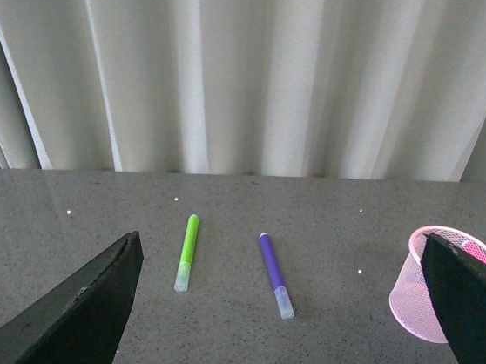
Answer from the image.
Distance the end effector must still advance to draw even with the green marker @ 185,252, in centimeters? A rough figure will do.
about 28 centimeters
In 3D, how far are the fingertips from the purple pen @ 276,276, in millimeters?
about 359 millimeters
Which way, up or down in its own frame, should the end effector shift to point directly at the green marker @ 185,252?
down
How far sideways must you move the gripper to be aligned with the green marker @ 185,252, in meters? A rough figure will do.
0.09 meters left
